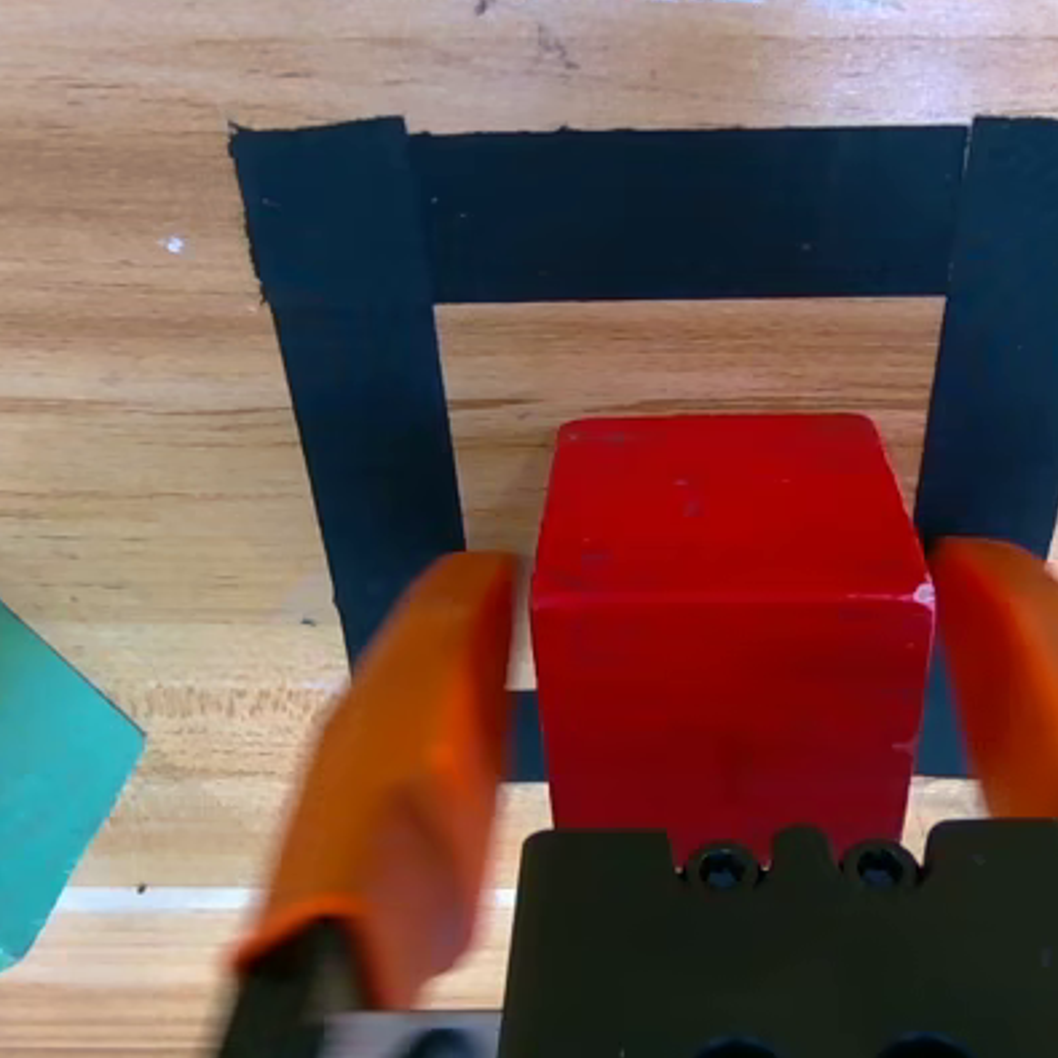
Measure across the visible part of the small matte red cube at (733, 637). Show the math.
True span ≈ 3.9 cm
Edges: (534, 637), (933, 637)
Span in the image = 933 - 534 = 399 px
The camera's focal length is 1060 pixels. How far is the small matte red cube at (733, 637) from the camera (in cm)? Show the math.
Distance = focal length * true span / span in the image = 1060 * 3.9 / 399 = 10.4 cm
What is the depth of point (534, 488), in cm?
14.2
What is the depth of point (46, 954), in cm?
19.9
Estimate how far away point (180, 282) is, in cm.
12.7
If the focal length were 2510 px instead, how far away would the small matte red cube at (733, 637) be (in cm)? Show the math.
Distance = focal length * true span / span in the image = 2510 * 3.9 / 399 = 24.5 cm
